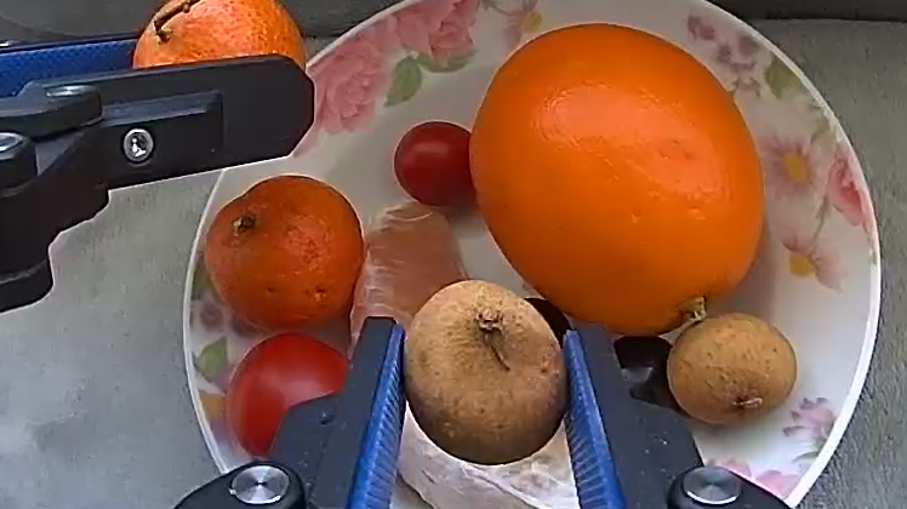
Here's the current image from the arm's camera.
**Question:** If x increases rightward in the image, is the image x of the cherry tomato @ (x=286, y=371) minus the image x of the brown round fruit @ (x=481, y=354) negative or positive?
**Answer:** Negative

**Question:** After swapping the cherry tomato @ (x=286, y=371) with the brown round fruit @ (x=481, y=354), is the cherry tomato @ (x=286, y=371) on the right or left side of the brown round fruit @ (x=481, y=354), as seen by the camera?
**Answer:** Right

